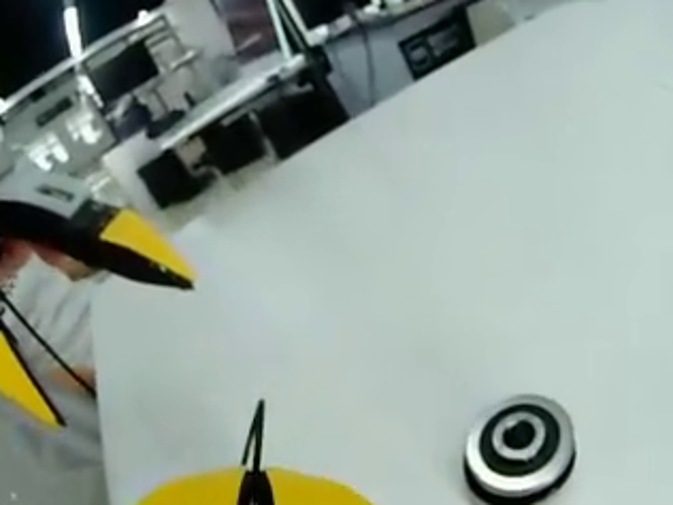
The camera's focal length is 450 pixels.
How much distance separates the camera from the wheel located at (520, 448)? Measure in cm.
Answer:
14
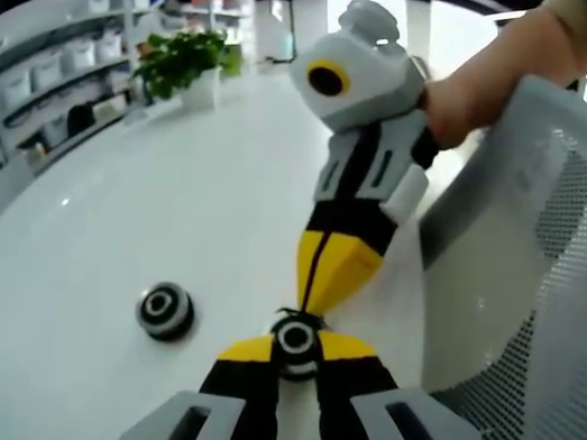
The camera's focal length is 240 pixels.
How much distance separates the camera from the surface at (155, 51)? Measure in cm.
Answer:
52
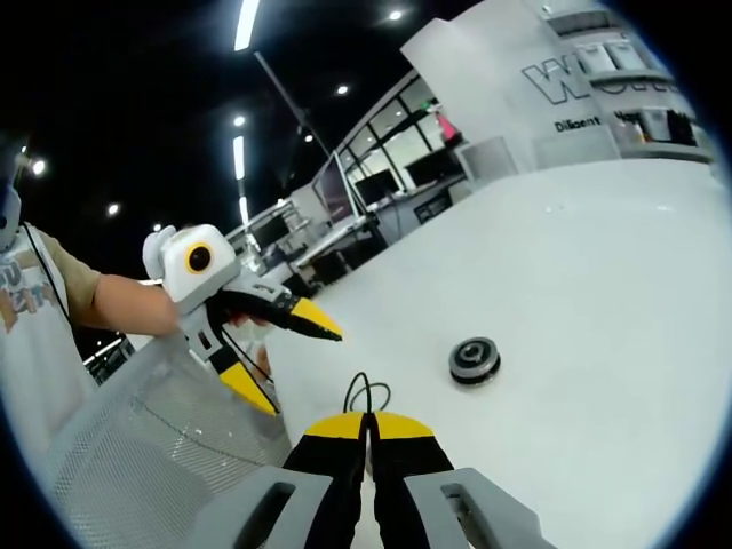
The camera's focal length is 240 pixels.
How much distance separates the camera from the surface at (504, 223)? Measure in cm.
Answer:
44
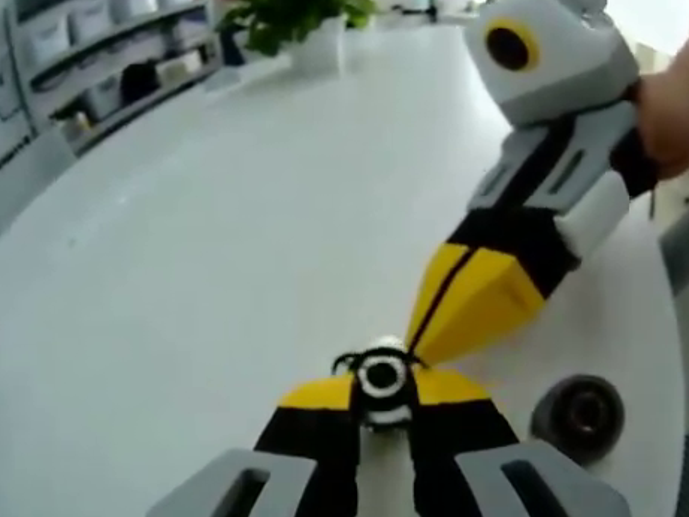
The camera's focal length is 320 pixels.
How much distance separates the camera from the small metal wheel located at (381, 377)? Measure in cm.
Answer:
12
